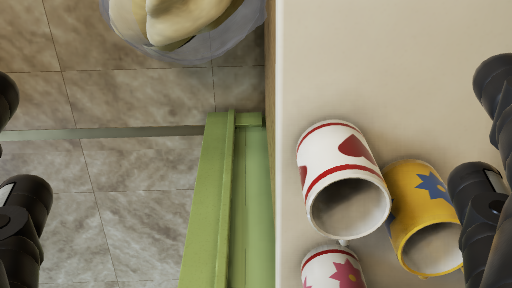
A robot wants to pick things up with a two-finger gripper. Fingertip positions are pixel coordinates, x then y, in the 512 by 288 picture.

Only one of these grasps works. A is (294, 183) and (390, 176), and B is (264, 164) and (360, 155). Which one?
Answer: A

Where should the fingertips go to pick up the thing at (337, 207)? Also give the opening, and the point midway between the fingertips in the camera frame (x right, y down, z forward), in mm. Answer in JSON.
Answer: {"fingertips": [[294, 200], [391, 172]], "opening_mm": 90, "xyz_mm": [78, 39, 392]}

